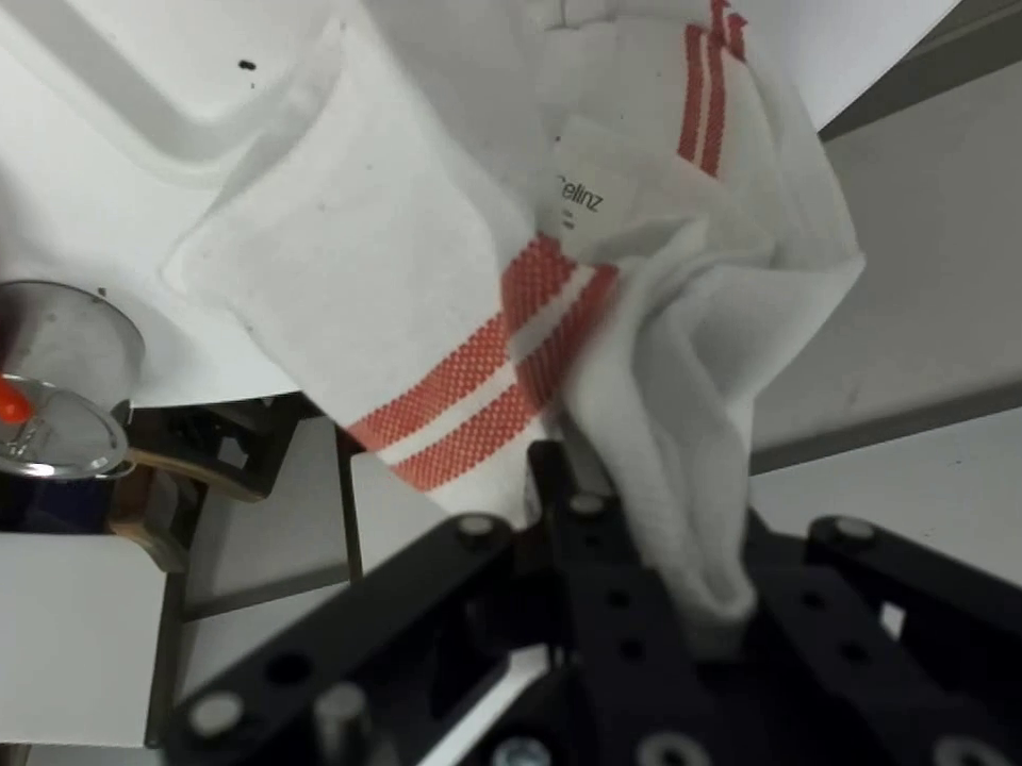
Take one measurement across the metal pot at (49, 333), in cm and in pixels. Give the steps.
Real size: about 10.1 cm
Edges: (13, 473), (48, 284)
Size in the image = sqrt((48 - 13)^2 + (473 - 284)^2) = 192 px
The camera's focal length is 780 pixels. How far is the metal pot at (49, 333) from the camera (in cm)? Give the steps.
Depth = focal length * real size / size in the image = 780 * 10.1 / 192 = 41.0 cm
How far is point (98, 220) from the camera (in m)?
0.38
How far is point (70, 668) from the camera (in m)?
1.11
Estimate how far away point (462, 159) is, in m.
0.14
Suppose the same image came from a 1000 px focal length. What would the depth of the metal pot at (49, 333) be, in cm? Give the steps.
Depth = focal length * real size / size in the image = 1000 * 10.1 / 192 = 52.6 cm
